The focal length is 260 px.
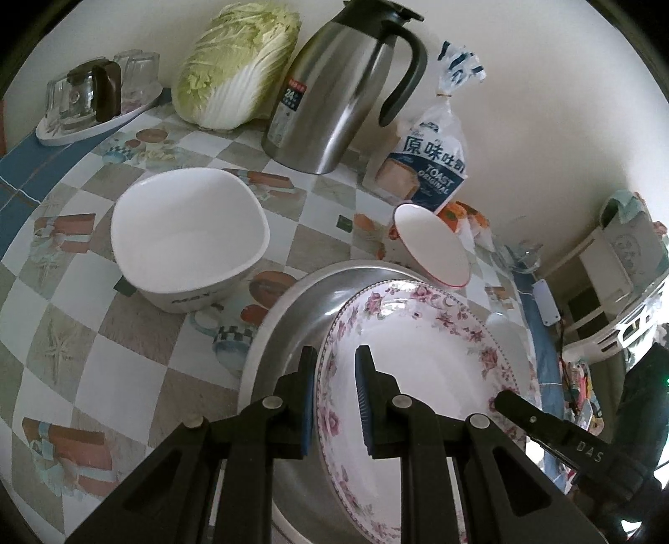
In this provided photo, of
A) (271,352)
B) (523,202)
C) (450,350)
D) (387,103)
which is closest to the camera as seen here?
(271,352)

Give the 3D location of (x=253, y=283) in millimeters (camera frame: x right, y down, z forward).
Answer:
(-70, -3, 217)

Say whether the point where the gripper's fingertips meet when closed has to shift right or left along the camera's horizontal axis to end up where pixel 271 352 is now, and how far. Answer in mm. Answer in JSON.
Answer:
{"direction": "left", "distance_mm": 33}

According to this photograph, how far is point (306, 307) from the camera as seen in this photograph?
15.8cm

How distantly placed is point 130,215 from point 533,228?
0.786 m

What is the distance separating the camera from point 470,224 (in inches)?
17.45

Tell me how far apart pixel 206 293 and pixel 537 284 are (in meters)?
0.715

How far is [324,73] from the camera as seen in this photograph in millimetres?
229

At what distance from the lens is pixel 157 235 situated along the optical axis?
18.5cm

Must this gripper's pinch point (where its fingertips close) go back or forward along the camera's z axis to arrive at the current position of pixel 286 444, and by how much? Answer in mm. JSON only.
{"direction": "back", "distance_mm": 66}

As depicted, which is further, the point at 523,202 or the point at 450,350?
the point at 523,202

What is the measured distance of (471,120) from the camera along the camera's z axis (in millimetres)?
360

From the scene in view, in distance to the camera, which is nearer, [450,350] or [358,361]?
[358,361]

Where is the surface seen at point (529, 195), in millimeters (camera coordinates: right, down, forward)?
(470, -220, 451)

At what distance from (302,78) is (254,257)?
0.821 feet

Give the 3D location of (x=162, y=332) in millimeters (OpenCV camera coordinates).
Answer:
(-129, 34, 160)

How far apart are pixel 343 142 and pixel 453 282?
242 millimetres

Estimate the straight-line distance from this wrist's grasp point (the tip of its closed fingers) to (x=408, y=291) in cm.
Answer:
7.3

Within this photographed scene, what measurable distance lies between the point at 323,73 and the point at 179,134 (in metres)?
0.215

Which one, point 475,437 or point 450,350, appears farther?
point 450,350

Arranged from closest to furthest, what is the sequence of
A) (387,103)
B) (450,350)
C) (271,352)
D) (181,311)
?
(271,352) → (181,311) → (450,350) → (387,103)

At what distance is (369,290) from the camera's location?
14.7cm

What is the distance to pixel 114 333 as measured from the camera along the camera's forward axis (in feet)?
0.456

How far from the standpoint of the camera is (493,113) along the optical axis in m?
0.334

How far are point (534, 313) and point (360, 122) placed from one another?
555mm

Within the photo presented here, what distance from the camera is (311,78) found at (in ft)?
0.769

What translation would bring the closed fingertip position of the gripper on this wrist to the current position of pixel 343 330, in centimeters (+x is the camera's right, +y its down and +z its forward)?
(0.5, -1.3, 0.0)
